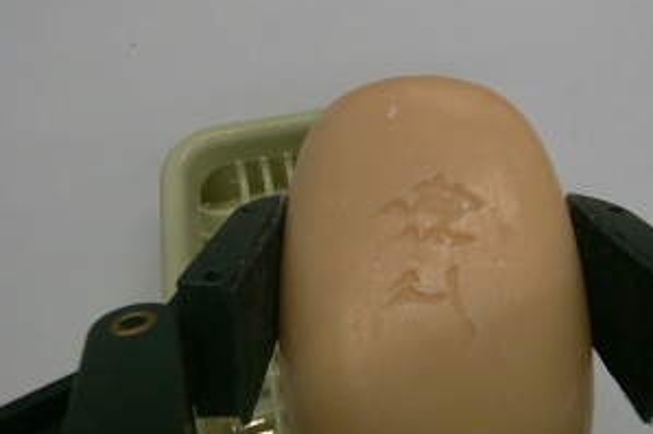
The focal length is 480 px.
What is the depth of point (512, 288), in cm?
6.9
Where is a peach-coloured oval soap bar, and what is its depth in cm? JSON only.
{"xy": [435, 336], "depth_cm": 6.6}
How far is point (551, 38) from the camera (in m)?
0.244
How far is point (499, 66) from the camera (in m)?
0.232
